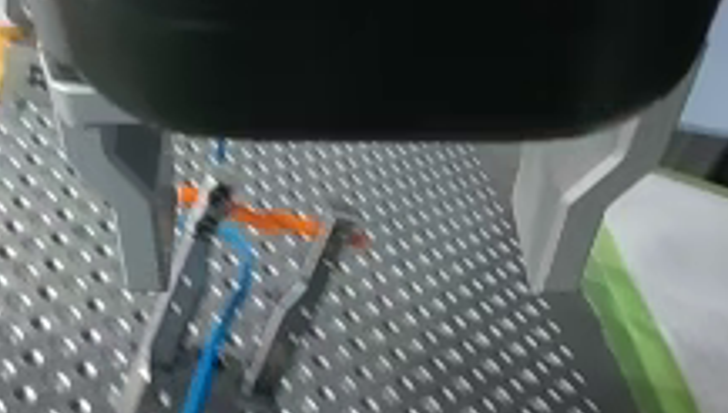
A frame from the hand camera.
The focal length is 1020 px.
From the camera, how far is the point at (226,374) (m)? 0.214 m
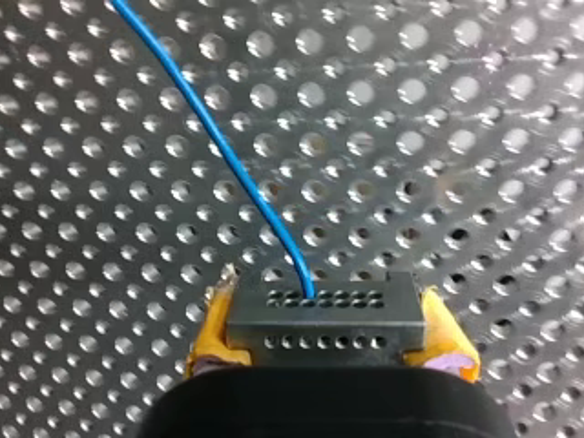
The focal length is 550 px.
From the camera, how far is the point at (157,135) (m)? 0.244 m
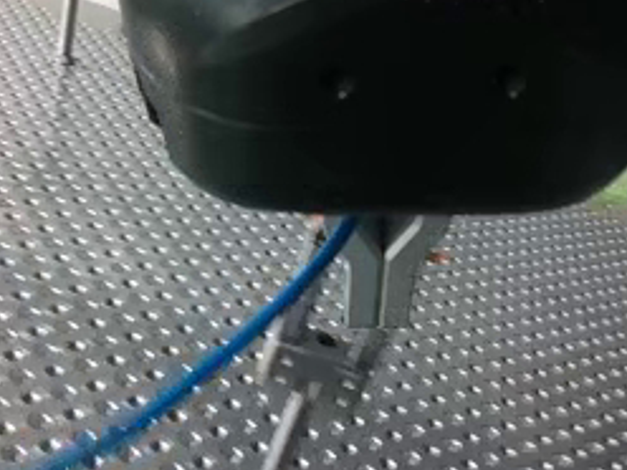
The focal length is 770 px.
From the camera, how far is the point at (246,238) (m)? 0.493 m
